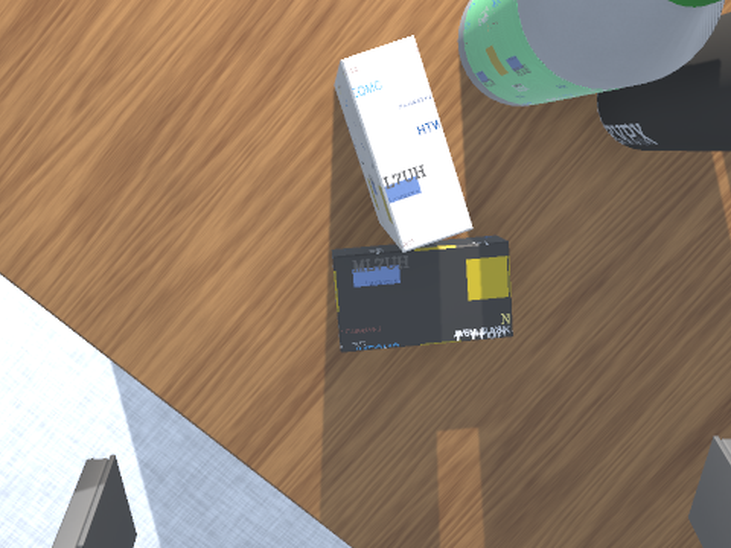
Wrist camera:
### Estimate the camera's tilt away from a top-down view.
roughly 10°

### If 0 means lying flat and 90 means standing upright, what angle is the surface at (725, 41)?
roughly 90°

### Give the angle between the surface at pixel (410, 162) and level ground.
roughly 0°

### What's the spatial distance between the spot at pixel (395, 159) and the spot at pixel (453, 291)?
roughly 109 millimeters

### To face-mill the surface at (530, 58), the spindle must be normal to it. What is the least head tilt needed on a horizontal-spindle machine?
roughly 0°

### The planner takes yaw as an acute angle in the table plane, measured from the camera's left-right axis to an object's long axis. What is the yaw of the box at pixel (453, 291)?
roughly 5°

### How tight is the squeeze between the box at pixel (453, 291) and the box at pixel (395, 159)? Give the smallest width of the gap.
roughly 11 millimeters

